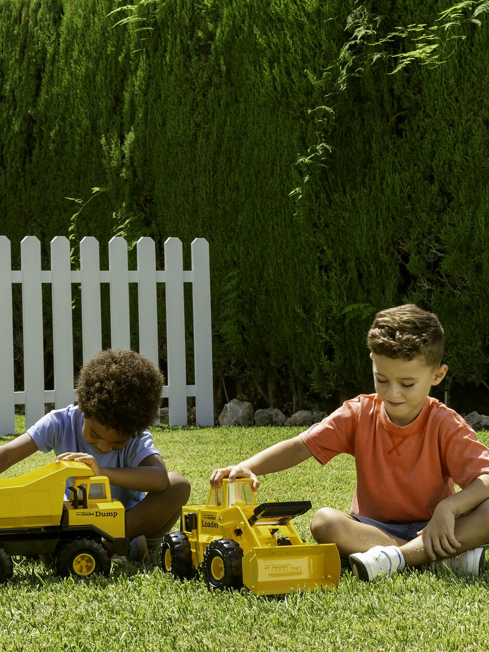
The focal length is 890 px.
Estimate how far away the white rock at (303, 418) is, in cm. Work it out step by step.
Endpoints: (284, 424), (327, 414)
True size: about 38.7 cm
Size in the image = sqrt((327 - 284)^2 + (424 - 414)^2) = 44 px
Depth = focal length * true size / size in the image = 890 * 38.7 / 44 = 782.8 cm
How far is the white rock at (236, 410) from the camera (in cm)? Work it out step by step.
Endpoints: (218, 416), (253, 416)
True size: about 31.7 cm
Size in the image = 253 - 218 = 35 px
Depth = focal length * true size / size in the image = 890 * 31.7 / 35 = 806.1 cm
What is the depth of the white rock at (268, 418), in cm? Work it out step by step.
Endpoints: (253, 416), (286, 417)
True size: about 29.5 cm
Size in the image = sqrt((286 - 253)^2 + (417 - 416)^2) = 33 px
Depth = focal length * true size / size in the image = 890 * 29.5 / 33 = 795.6 cm
